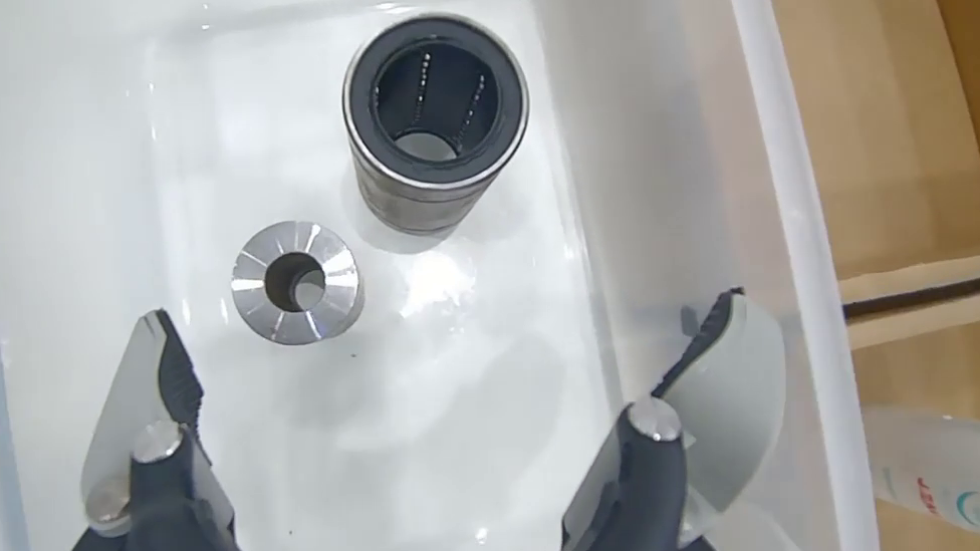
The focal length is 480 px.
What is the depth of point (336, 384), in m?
0.191
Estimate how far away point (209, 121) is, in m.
0.197
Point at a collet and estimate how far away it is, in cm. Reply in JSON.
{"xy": [294, 279], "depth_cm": 15.2}
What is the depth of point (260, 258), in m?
0.145
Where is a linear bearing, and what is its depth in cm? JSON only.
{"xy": [433, 116], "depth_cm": 17.6}
